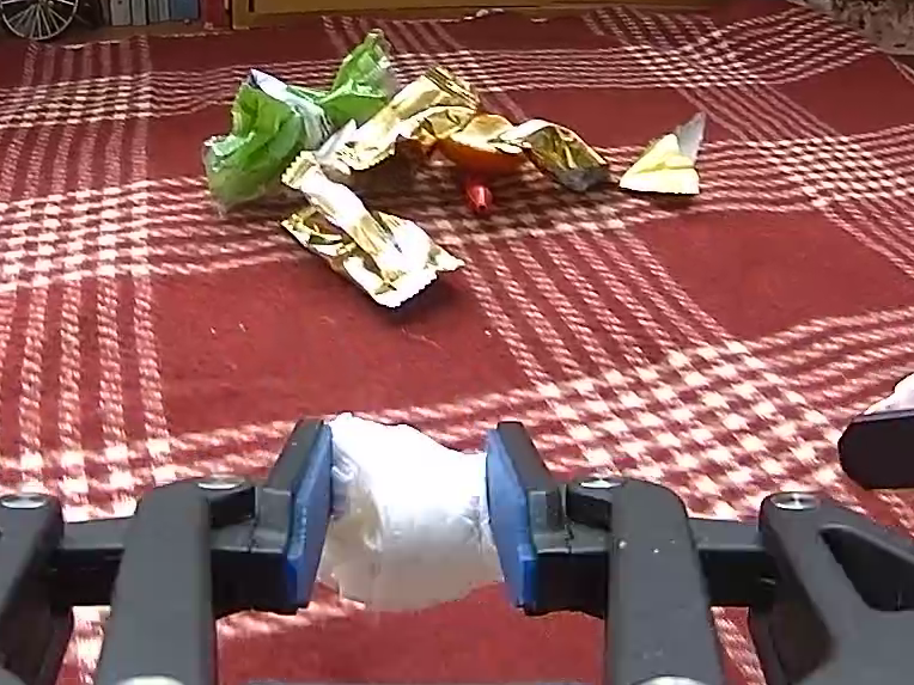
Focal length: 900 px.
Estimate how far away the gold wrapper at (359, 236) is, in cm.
34.2
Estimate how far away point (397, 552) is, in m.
0.135
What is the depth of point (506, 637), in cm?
20.6
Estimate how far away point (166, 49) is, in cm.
56.9
